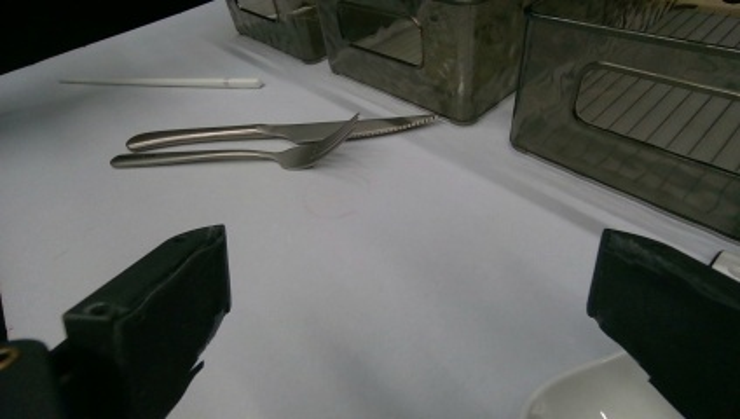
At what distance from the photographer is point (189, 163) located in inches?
10.38

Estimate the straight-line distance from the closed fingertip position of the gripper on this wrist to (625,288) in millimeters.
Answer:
58

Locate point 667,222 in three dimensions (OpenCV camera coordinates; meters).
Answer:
(0.136, 0.006, 0.172)

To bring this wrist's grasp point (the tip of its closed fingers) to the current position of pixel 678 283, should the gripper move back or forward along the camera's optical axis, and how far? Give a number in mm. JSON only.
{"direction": "back", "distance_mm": 51}

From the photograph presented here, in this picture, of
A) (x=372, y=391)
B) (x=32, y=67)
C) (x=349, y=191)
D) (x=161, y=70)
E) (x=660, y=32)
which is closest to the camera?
(x=372, y=391)

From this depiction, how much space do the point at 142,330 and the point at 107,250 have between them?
0.195 m

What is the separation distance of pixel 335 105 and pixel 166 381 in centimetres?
24.7

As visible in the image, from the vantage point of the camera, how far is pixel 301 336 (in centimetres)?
16.2

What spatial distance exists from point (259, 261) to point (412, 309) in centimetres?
8.3

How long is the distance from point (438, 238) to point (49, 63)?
0.532m

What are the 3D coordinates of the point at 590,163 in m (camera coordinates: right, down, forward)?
(0.113, -0.023, 0.192)

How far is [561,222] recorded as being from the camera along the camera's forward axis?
0.592 ft

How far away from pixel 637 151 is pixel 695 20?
0.233 meters

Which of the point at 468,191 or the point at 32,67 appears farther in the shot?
the point at 32,67

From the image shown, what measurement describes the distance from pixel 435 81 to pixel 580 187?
107mm

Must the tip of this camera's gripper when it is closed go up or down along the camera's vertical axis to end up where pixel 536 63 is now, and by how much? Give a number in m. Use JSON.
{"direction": "up", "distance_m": 0.077}

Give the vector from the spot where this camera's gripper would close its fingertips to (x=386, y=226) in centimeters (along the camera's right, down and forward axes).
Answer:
(0.0, 0.2, 8.5)

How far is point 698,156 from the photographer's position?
0.648 ft

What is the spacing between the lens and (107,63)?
426mm

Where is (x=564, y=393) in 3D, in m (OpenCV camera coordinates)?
(0.067, 0.063, 0.129)

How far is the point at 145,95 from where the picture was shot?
352 millimetres

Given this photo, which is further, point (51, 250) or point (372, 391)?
point (51, 250)

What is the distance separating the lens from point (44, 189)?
0.270 m

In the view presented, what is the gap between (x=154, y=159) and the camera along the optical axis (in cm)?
26.6

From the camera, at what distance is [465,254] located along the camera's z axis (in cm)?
17.7

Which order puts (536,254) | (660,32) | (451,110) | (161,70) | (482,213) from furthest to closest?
(161,70)
(660,32)
(451,110)
(482,213)
(536,254)

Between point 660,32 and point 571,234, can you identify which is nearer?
point 571,234
